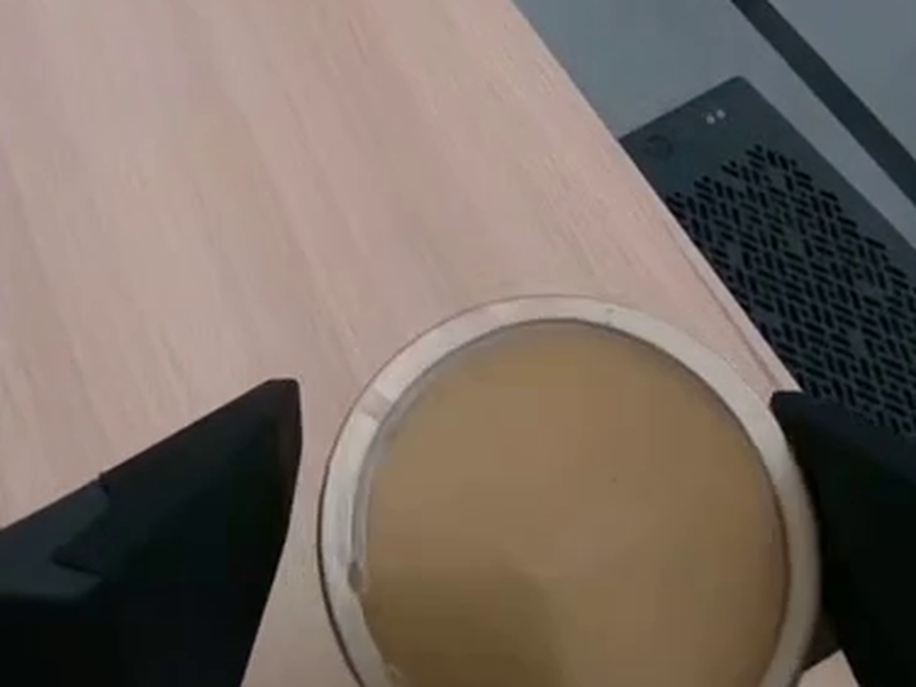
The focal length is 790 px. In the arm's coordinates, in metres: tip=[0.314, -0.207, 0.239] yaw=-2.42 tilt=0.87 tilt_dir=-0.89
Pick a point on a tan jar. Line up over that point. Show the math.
Tan jar: at (571, 512)
Spot straight below the gripper: (541, 421)
Offset right in the image ≈ 0.001 m
Offset up in the image ≈ -0.016 m
Image right, in the arm's axes = (cos(yaw), sin(yaw)) = (cos(-2.42), sin(-2.42)) = (-0.751, -0.661)
Image up, in the arm's axes = (-sin(yaw), cos(yaw)) = (0.661, -0.751)
Move = offset right × image right + offset up × image up = 0.001 × (-0.751, -0.661) + (-0.016) × (0.661, -0.751) = (-0.011, 0.011) m
Target = tip + move = (0.314, -0.207) + (-0.011, 0.011) = (0.303, -0.196) m
Length of the move = √((-0.011)² + 0.011²) = 0.016 m
Lined up to begin with (within 0.02 m)? 0.016 < 0.02, so yes
